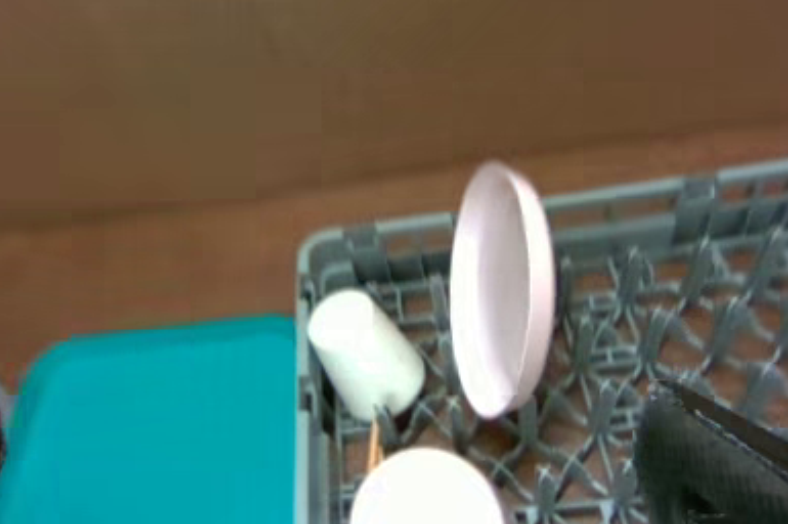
[request] How far does the arm still need to advance before the fingertips are even with the cup @ <369, 357>?
a: 15.5cm
b: 7.3cm
c: 32.7cm
d: 68.9cm
[reply] c
[request] how much to nudge the hand left or right for the cup @ <369, 357>
a: 3.8cm right
b: 3.8cm left
[reply] a
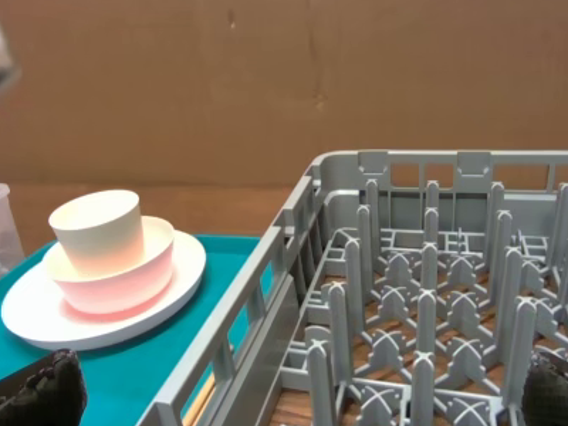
[request] How far does the arm still need to advance before the fingertips are even with the plate @ <41, 317>?
a: 109.4cm
b: 25.0cm
c: 52.3cm
[reply] b
[request] how much to nudge the hand left or right for the plate @ <41, 317>
a: 22.8cm left
b: 22.8cm right
[reply] a
